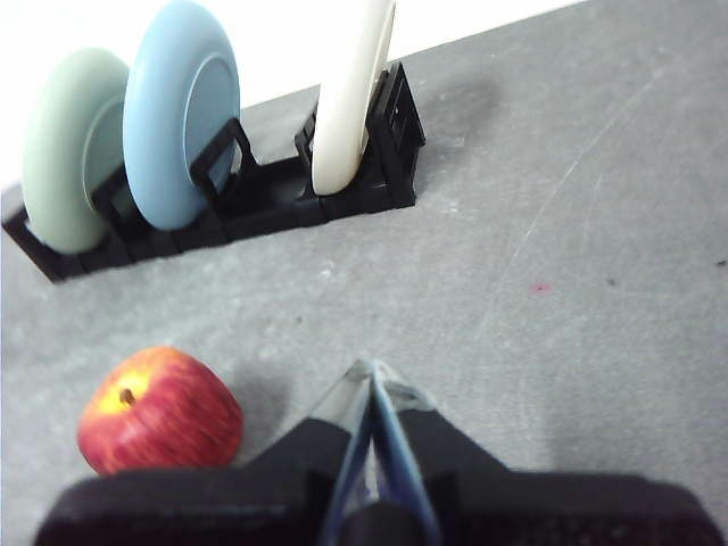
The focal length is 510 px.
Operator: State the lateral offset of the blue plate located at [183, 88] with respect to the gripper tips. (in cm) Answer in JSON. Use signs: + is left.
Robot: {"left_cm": 14.4}
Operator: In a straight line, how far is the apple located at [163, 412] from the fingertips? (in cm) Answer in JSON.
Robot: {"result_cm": 14.6}
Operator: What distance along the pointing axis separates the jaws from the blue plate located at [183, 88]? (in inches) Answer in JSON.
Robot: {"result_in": 12.0}
